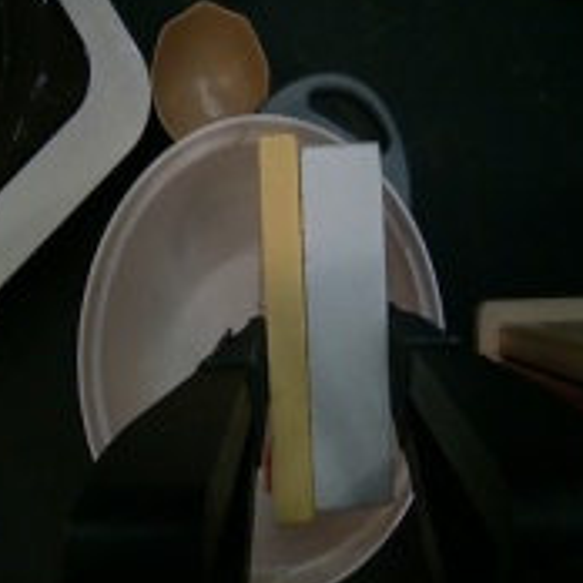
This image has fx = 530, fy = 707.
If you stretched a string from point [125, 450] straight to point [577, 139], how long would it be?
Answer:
I'd say 209 millimetres.
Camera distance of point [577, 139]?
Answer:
Maybe 217 millimetres.
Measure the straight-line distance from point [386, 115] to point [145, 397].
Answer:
Somewhere around 125 millimetres.
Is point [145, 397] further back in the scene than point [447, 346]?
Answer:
Yep
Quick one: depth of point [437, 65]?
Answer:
Close to 214 millimetres.
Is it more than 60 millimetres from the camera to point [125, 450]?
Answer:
Yep
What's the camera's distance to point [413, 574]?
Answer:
I'd estimate 217 millimetres.
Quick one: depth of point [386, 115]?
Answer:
Depth: 212 millimetres.
